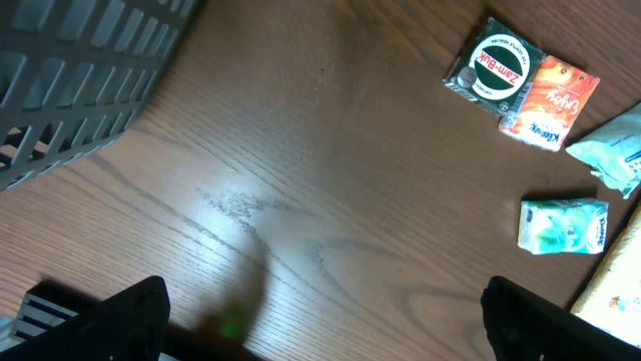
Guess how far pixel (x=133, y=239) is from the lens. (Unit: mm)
338
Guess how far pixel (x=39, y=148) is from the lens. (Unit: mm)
184
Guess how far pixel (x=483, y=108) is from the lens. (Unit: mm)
320
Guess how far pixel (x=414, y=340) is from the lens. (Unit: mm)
377
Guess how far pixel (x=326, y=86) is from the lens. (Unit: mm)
310
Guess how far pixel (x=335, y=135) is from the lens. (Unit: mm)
321
